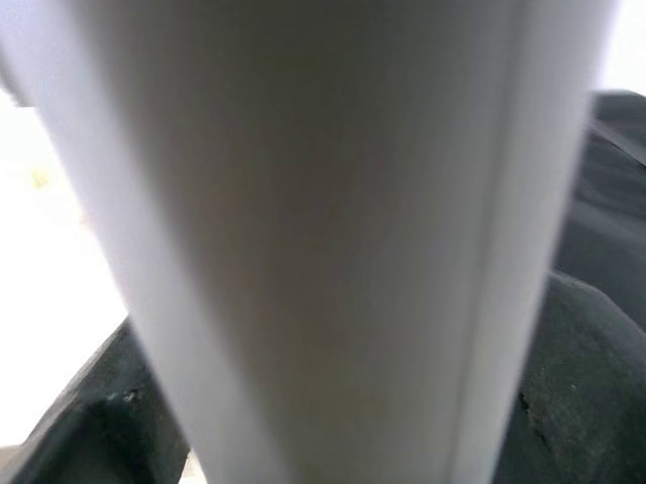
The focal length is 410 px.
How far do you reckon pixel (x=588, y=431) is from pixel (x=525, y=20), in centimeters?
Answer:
7.4 cm
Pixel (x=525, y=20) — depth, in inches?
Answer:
3.2 in
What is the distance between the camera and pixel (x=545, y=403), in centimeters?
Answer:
6.5 cm
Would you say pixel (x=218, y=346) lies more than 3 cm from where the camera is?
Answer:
Yep
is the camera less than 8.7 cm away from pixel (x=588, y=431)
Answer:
Yep
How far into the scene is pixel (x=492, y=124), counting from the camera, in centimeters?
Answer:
6.6 cm
